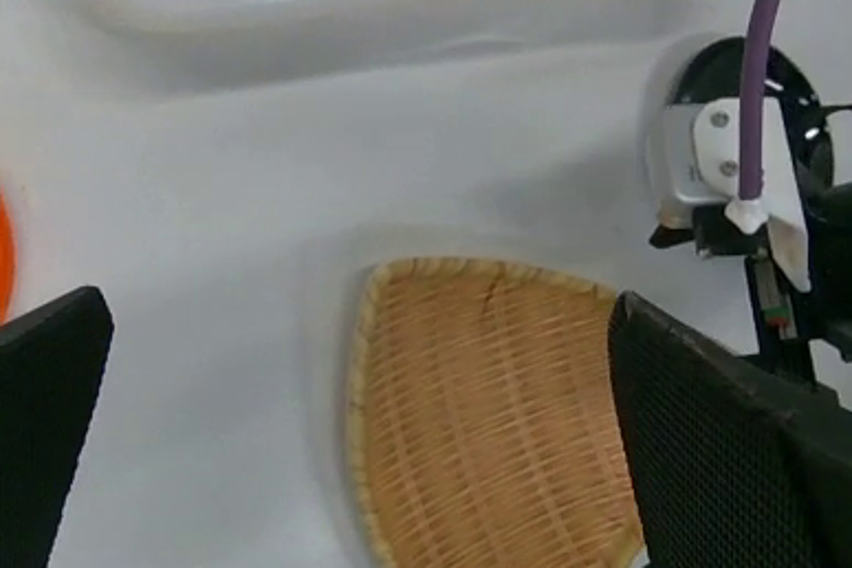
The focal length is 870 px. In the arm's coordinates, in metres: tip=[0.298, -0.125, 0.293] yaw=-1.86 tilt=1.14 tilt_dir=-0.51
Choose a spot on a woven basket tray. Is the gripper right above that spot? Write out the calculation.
Woven basket tray: pixel (487, 463)
Spot straight below the gripper: (108, 353)
Gap right in the picture ≈ 0.205 m
Gap up in the picture ≈ -0.054 m
Picture right, in the arm's axes = (cos(yaw), sin(yaw)) = (cos(-1.86), sin(-1.86)) = (-0.285, -0.958)
Picture up, in the arm's axes = (-sin(yaw), cos(yaw)) = (0.958, -0.285)
Move = gap right · picture right + gap up · picture up = 0.205 · (-0.285, -0.958) + (-0.054) · (0.958, -0.285) = (-0.110, -0.181) m
Goal = tip + move = (0.298, -0.125) + (-0.110, -0.181) = (0.188, -0.306) m
Length of the move = √((-0.110)² + (-0.181)²) = 0.212 m
Lined up (within 0.02 m)? 0.212 ≥ 0.02, so no
